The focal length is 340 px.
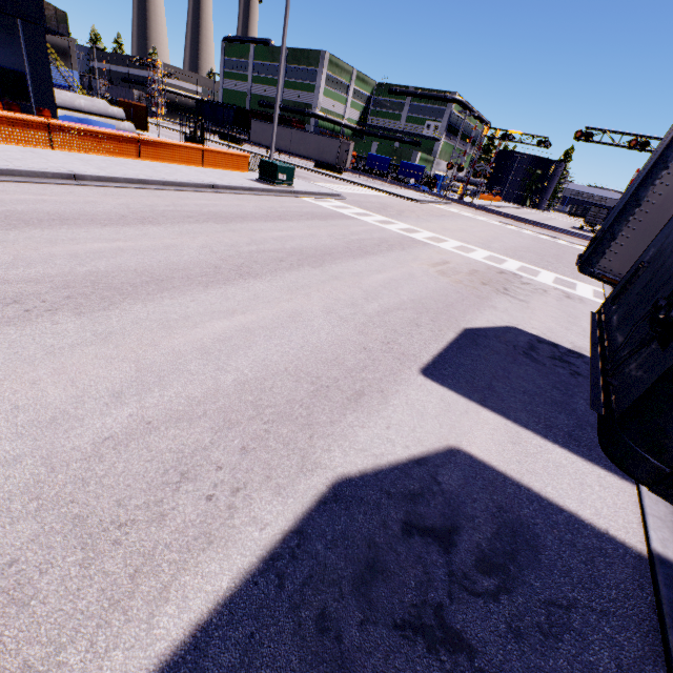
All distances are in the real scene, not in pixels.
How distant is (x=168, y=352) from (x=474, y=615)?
13.1ft

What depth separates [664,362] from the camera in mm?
1364

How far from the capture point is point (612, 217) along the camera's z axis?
542cm

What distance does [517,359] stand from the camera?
20.6 feet

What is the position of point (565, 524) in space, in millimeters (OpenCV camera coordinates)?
(2212, 1815, 3254)

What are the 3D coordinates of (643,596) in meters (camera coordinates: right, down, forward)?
(2.54, 2.16, 2.79)

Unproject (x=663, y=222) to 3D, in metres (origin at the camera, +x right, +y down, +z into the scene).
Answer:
(4.45, -1.55, 4.59)

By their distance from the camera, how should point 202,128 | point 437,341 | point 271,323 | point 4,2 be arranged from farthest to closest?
point 202,128, point 4,2, point 437,341, point 271,323

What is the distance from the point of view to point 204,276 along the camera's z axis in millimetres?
6492

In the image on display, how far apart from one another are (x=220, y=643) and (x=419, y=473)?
6.97 feet

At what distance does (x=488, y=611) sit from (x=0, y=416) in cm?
427

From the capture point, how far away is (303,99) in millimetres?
56094

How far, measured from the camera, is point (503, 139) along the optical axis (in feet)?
134

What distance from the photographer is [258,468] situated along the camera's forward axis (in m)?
3.06

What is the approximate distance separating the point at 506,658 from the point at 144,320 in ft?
16.9

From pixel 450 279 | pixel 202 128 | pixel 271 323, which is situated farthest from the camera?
pixel 202 128

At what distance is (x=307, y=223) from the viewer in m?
12.8

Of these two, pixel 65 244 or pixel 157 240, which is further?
pixel 157 240

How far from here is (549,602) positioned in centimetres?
259

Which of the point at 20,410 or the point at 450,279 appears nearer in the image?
the point at 20,410

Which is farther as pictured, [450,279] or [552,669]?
[450,279]

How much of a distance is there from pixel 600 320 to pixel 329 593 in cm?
302

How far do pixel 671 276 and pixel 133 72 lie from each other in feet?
367
